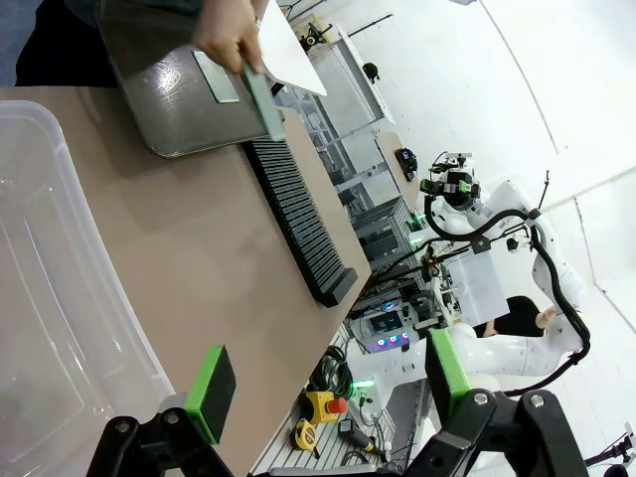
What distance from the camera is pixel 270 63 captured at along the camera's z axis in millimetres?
1087

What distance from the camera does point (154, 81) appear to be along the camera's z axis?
470 millimetres

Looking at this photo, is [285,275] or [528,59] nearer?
[285,275]

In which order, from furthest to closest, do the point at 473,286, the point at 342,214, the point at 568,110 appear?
the point at 568,110, the point at 473,286, the point at 342,214

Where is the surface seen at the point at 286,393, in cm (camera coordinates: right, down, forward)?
(-5.4, 25.7, 58.3)

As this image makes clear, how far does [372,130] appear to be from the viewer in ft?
13.34

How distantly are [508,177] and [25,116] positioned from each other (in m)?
4.52

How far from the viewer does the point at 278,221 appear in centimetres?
76.5

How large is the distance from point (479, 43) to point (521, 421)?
15.047 ft

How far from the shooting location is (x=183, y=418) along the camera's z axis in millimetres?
95

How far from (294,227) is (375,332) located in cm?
231.6

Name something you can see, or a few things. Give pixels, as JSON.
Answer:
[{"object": "clear box", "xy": [49, 298]}]

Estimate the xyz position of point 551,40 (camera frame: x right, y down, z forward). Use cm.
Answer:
(277.1, -241.7, 314.2)

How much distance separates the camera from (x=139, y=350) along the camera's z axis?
0.28 meters

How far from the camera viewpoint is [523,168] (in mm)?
3784

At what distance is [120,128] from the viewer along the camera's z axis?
457mm

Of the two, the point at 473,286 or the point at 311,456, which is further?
the point at 473,286

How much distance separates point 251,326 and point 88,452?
340mm
